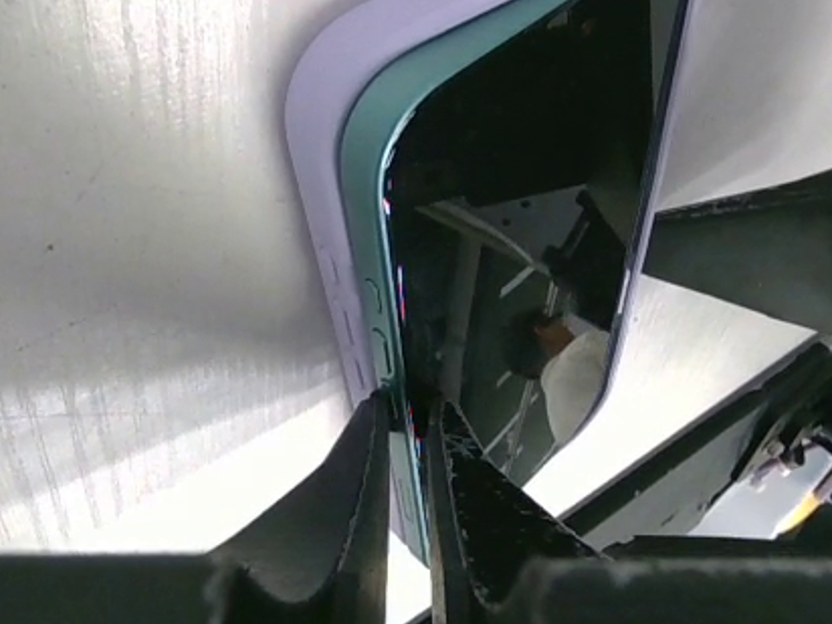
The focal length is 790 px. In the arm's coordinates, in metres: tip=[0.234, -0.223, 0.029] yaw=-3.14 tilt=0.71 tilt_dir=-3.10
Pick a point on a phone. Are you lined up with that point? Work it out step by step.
Phone: at (479, 130)
Spot straight below the gripper: (350, 377)
Error right in the picture ≈ 0.016 m
Error up in the picture ≈ 0.058 m
Picture right, in the arm's axes = (cos(yaw), sin(yaw)) = (cos(-3.14), sin(-3.14)) = (-1.000, -0.002)
Picture up, in the arm's axes = (-sin(yaw), cos(yaw)) = (0.002, -1.000)
Move = error right × picture right + error up × picture up = 0.016 × (-1.000, -0.002) + 0.058 × (0.002, -1.000) = (-0.016, -0.058) m
Goal = tip + move = (0.234, -0.223) + (-0.016, -0.058) = (0.218, -0.281) m
Length of the move = √((-0.016)² + (-0.058)²) = 0.060 m
Lined up (within 0.02 m)? 0.060 ≥ 0.02, so no
